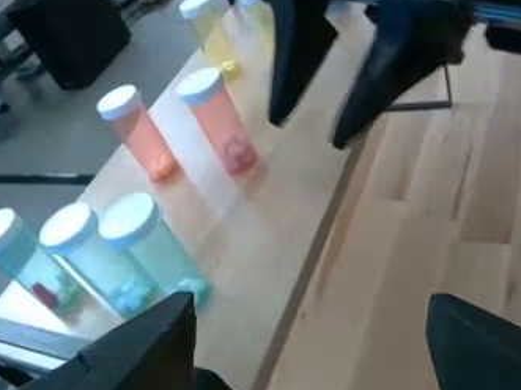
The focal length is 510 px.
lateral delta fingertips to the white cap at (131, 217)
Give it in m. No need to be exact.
Left 0.07 metres
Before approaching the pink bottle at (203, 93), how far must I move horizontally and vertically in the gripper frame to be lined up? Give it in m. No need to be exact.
Left 0.05 metres, up 0.03 metres
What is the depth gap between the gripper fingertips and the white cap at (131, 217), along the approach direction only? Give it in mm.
117 millimetres
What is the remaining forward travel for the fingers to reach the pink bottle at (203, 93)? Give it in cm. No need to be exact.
19 centimetres
